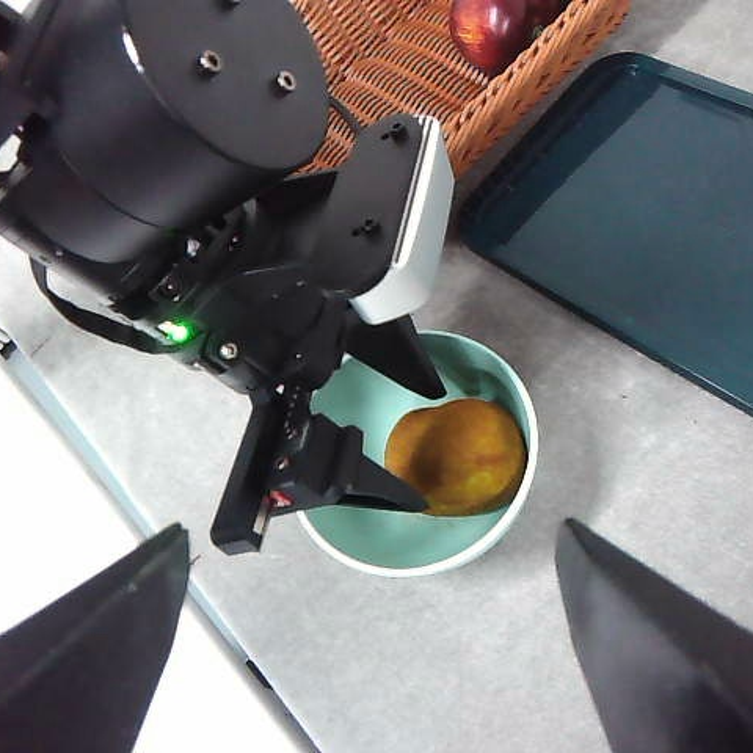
(1) Tell me the sideways distance I'd have to cover to line up with the flat dark teal rectangular tray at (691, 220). Tell me briefly.
Solution: It's 6.7 in to the right.
(2) Tell me whether the jaws would still fall short of the flat dark teal rectangular tray once pushed 17 in along their axis. Yes or no?
Solution: No
